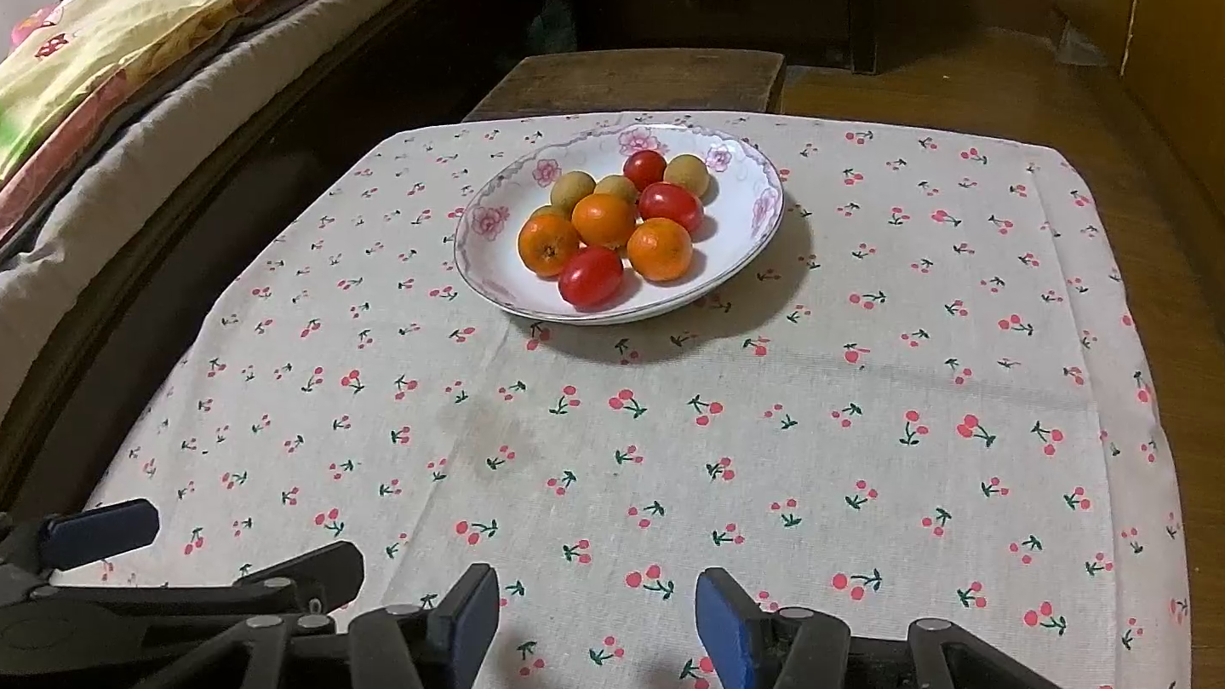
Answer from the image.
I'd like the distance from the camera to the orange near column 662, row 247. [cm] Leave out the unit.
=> 31.1
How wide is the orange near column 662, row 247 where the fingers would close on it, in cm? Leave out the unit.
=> 3.3
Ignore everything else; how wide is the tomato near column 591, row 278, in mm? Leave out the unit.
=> 36
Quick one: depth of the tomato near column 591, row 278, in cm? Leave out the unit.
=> 31.4
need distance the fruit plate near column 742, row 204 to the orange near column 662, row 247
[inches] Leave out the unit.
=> 2.7
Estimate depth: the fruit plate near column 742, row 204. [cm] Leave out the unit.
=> 33.9
